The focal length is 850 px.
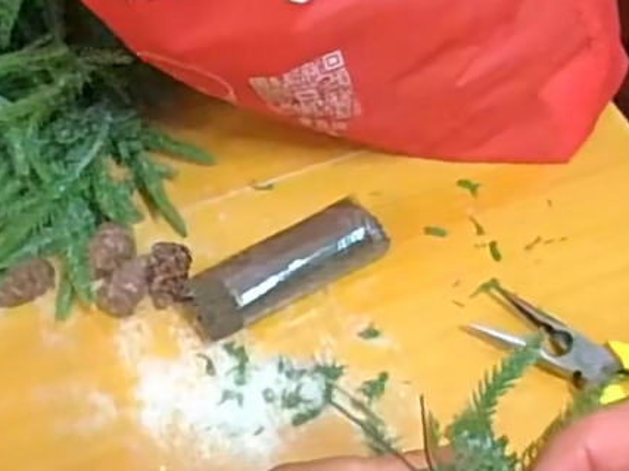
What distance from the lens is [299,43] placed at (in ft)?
1.36

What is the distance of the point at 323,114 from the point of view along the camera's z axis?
0.46 meters

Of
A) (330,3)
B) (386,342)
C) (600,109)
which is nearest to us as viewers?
(330,3)

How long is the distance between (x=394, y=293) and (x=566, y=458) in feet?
0.88

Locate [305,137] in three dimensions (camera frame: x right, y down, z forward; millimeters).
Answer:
(-6, -62, 533)

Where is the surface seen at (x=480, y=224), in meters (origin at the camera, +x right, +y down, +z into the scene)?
(0.096, -0.006, 0.490)

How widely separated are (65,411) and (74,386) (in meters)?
0.01

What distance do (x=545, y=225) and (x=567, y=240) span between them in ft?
0.05

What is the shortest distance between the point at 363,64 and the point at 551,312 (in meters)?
0.16

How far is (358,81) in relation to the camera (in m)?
0.44

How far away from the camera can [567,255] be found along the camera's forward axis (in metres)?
0.47

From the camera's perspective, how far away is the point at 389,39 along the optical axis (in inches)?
16.91

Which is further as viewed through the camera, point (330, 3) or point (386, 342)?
point (386, 342)

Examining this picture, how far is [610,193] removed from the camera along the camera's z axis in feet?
1.64

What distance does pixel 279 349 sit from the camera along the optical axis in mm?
447

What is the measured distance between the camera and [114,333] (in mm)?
457

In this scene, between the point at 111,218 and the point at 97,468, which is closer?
the point at 97,468

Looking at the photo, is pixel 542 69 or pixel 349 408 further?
pixel 542 69

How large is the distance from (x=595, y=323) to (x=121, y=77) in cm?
30.8

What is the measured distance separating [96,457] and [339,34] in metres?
0.24

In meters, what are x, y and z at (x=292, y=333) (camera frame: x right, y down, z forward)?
(-0.012, 0.053, 0.454)

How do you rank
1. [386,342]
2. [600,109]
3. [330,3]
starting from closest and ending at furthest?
[330,3]
[386,342]
[600,109]

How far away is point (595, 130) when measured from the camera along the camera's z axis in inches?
20.72
